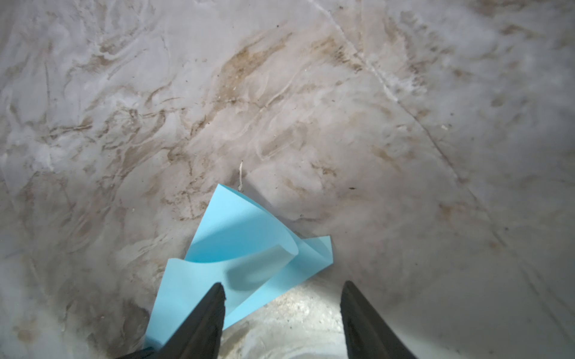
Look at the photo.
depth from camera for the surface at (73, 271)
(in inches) 8.0 in
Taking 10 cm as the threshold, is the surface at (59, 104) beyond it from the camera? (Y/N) Y
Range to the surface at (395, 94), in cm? 10.9 cm
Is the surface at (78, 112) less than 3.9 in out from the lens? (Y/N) N
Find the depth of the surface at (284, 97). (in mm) 131 mm
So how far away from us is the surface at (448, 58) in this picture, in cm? 10.2 cm
